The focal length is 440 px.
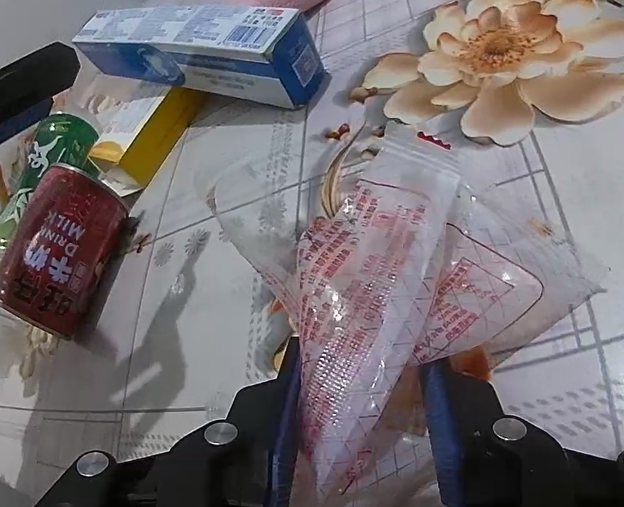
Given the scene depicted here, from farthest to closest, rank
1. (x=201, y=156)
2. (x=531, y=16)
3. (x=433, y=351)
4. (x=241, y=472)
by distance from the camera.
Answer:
(x=201, y=156)
(x=531, y=16)
(x=433, y=351)
(x=241, y=472)

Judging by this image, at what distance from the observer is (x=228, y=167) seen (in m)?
0.229

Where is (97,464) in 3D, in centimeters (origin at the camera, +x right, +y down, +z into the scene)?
(-4.1, 3.8, 6.7)

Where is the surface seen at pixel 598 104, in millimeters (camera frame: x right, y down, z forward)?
(99, -53, 124)

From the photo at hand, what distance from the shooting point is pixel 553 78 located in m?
0.139

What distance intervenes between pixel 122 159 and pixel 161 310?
11.2 cm

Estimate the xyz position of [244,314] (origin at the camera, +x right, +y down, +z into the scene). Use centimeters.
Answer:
(-2.7, 2.4, 17.2)

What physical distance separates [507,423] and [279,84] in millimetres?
181

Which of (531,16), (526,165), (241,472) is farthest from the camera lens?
(531,16)

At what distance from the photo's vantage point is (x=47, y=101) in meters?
0.127

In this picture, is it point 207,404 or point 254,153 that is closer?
point 207,404

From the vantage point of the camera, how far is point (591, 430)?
0.086 metres

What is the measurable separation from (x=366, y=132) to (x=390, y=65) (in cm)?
4.5

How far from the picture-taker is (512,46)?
0.158 metres

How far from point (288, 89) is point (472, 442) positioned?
0.593ft

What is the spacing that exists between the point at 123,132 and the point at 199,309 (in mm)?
157

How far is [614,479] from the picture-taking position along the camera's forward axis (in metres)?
0.055

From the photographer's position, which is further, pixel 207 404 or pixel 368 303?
pixel 207 404

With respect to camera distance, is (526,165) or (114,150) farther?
(114,150)

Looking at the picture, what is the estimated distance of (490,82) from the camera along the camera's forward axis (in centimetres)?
15.6

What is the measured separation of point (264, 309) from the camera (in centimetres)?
16.7

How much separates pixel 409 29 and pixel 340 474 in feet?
0.689

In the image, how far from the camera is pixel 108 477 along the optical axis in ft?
0.211
